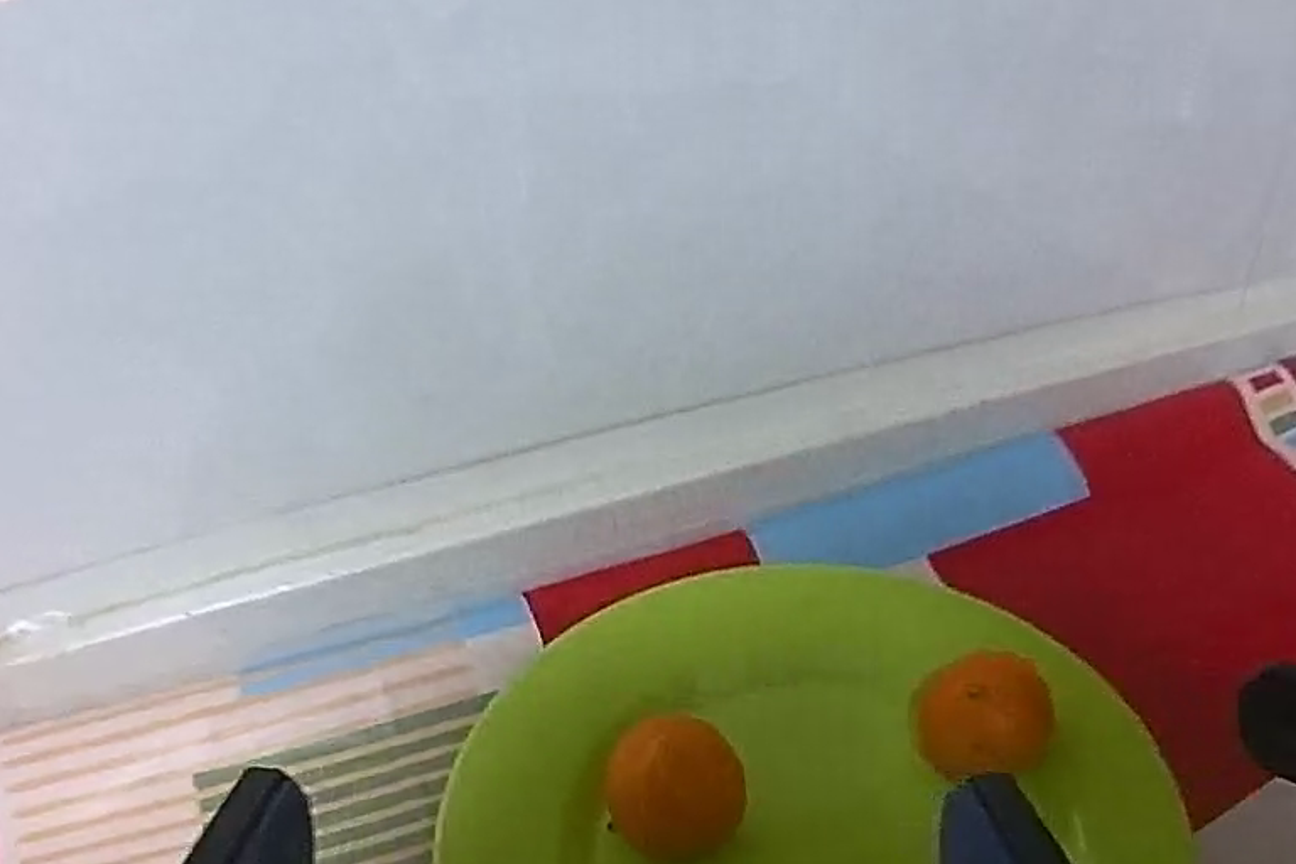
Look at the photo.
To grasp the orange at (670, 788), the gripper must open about 0.039 m.
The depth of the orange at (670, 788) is 0.275 m.
